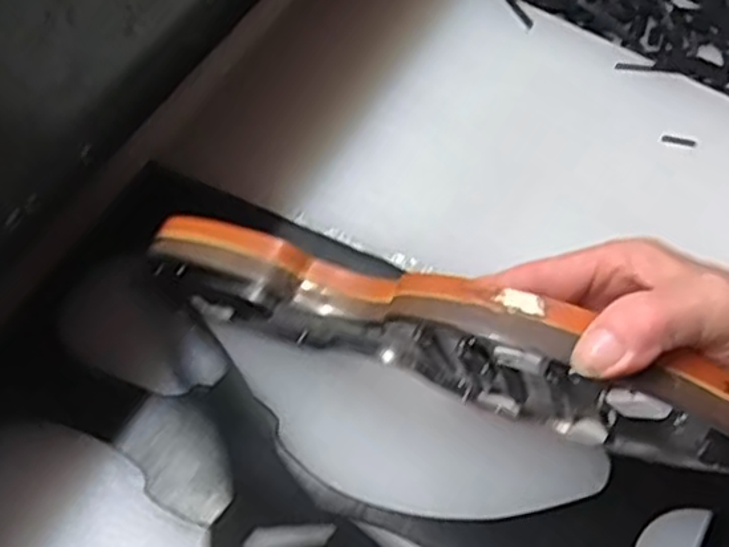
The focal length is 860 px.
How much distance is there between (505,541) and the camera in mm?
394

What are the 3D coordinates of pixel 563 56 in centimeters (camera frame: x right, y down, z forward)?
(13.8, -15.1, 58.8)

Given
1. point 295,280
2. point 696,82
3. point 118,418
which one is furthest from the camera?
point 696,82

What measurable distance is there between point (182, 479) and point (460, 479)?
138mm

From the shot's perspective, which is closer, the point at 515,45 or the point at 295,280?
the point at 295,280

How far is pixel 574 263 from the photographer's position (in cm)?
36.6

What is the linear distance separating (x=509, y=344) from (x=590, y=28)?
36.1cm

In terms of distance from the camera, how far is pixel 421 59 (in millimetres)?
572

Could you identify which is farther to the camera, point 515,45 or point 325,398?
point 515,45

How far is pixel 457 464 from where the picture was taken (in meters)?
0.44

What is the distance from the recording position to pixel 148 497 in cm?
40.8

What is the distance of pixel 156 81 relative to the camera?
45.9cm

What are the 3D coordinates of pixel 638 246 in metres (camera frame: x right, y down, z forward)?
(0.117, -0.012, 0.360)

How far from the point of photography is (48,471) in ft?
1.36

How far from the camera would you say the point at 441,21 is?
601 millimetres

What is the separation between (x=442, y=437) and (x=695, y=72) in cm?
33.6

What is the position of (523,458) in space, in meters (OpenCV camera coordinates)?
(0.081, 0.094, 0.429)

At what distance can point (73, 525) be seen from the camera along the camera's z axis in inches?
15.79

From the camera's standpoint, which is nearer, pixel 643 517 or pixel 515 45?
pixel 643 517

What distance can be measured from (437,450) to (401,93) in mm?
241

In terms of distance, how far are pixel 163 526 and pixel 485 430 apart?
0.16 metres

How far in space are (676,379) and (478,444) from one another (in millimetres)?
145

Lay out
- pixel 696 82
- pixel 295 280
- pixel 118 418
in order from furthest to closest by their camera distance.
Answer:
pixel 696 82 > pixel 118 418 > pixel 295 280
